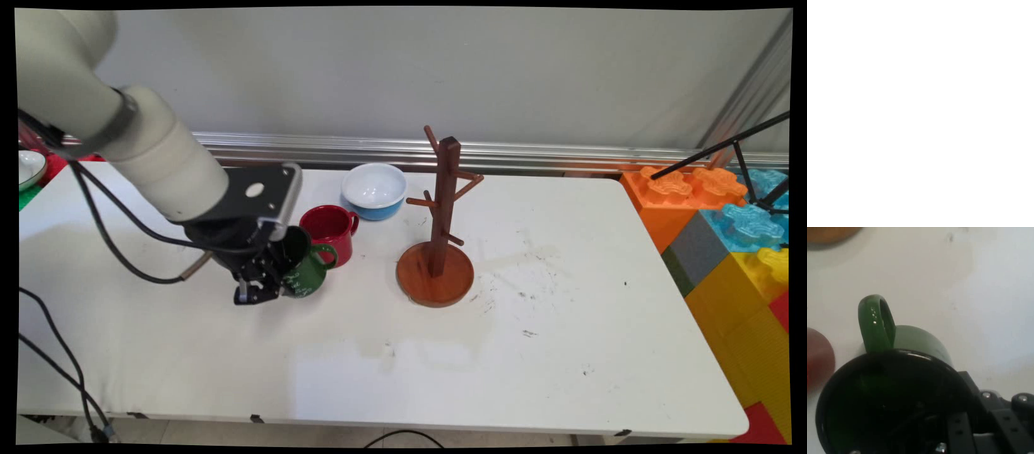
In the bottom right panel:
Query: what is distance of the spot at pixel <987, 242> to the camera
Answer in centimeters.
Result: 33.3 cm.
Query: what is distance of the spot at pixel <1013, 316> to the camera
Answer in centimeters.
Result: 33.4 cm.
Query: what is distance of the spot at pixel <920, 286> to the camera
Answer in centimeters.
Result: 33.9 cm.
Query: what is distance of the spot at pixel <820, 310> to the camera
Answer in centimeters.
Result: 34.6 cm.
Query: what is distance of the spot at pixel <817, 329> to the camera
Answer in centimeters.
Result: 34.7 cm.
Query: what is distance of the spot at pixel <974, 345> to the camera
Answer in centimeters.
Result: 33.8 cm.
